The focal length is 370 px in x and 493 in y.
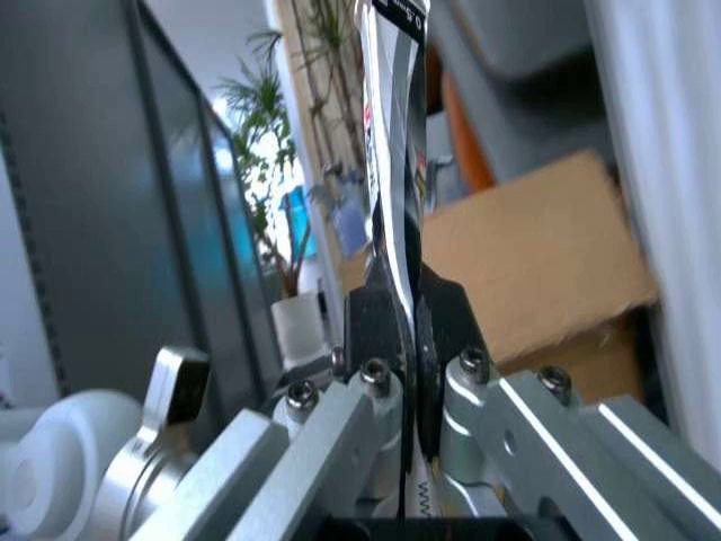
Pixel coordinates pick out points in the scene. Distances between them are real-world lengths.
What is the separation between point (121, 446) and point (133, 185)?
82.8 centimetres

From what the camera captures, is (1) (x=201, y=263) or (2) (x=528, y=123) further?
(1) (x=201, y=263)

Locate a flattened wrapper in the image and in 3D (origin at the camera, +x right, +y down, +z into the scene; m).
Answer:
[397, 134], at (0.013, -0.034, 0.118)

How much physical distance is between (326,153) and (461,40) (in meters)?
0.90

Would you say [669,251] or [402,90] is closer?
[402,90]

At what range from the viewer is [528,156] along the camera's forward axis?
0.78m

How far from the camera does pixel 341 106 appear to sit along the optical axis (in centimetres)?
166.4

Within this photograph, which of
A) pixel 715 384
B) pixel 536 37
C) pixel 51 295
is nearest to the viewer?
pixel 715 384

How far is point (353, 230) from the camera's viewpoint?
102.8cm

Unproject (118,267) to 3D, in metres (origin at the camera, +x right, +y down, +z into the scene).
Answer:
(-0.523, -0.010, 0.803)

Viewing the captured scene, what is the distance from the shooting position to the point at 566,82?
0.80 m

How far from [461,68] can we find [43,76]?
84.9 cm

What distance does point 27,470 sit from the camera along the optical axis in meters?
0.26

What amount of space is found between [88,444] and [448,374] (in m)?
0.29

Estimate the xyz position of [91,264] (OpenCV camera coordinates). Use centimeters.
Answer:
(-51.1, -1.4, 70.2)

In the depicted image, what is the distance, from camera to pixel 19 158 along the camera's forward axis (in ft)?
1.83

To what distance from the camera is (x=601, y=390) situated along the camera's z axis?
53.3 centimetres

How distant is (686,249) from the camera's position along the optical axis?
1.314 feet
